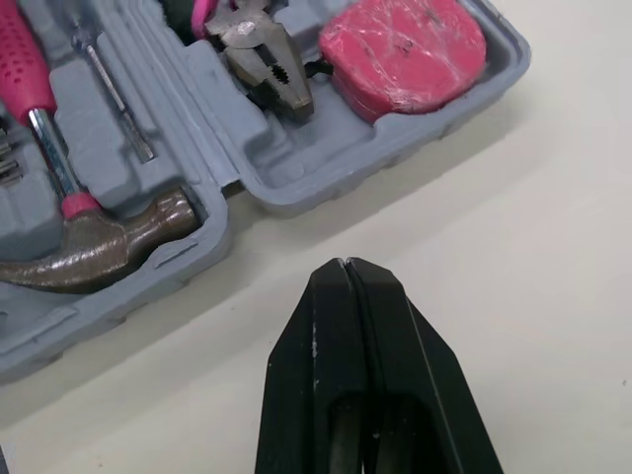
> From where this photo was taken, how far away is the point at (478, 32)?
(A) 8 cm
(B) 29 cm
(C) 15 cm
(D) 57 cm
(C) 15 cm
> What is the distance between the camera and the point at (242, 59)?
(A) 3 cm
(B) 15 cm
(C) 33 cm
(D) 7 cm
(B) 15 cm
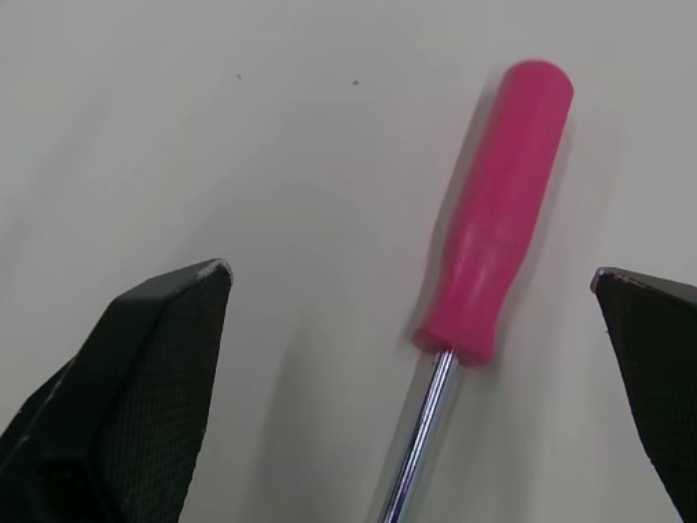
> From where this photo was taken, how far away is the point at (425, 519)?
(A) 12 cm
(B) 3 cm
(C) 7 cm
(A) 12 cm
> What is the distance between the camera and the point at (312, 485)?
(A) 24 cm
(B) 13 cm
(B) 13 cm
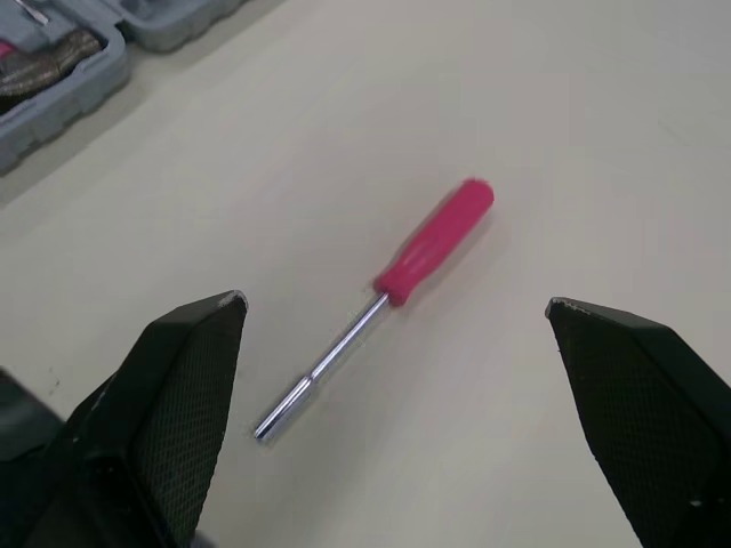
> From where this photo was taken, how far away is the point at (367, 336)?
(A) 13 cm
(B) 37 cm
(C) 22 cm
(C) 22 cm
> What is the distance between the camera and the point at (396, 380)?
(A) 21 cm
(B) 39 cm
(A) 21 cm
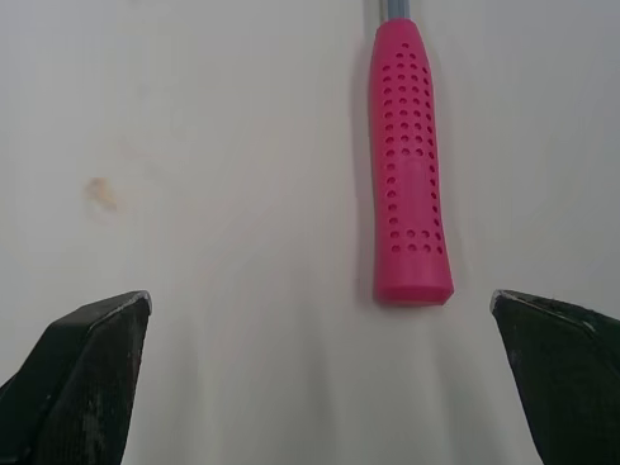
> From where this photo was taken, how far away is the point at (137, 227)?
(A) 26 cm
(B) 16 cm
(B) 16 cm
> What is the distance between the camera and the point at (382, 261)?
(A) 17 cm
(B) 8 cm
(A) 17 cm
